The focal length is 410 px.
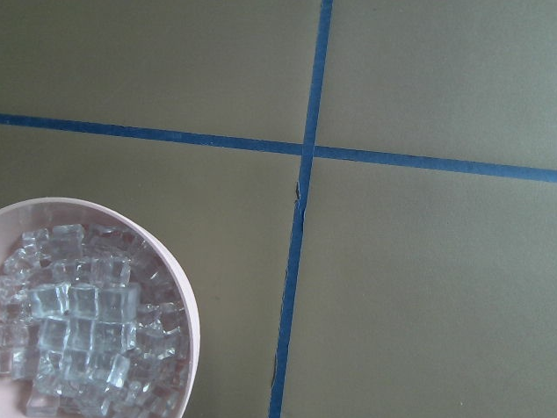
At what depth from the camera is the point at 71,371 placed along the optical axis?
0.310 metres

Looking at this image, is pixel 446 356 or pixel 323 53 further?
pixel 323 53

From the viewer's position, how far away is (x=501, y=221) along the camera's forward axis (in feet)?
1.129

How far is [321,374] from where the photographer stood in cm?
35.1

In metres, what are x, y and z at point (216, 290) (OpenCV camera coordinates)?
(-0.055, 0.073, 0.363)

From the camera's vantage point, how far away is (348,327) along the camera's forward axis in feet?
1.151

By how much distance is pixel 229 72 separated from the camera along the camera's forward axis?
0.374 meters

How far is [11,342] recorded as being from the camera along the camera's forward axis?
1.068ft

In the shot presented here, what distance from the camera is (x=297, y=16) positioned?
0.371m

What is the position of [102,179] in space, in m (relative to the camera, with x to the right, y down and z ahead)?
(-0.165, -0.028, 0.380)

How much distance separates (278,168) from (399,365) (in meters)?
0.200

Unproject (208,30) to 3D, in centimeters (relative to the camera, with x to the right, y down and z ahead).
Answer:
(-6.5, -16.7, 37.8)

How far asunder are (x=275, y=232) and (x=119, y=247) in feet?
0.426

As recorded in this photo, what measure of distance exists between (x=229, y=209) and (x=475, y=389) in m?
0.259

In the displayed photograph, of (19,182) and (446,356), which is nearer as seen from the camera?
(446,356)

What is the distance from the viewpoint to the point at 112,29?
0.388m

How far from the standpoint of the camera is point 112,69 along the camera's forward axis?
385mm

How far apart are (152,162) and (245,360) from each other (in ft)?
0.648

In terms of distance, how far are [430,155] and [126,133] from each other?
0.905 ft

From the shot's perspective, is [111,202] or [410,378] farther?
[111,202]

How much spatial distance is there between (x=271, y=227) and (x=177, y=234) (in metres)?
0.086
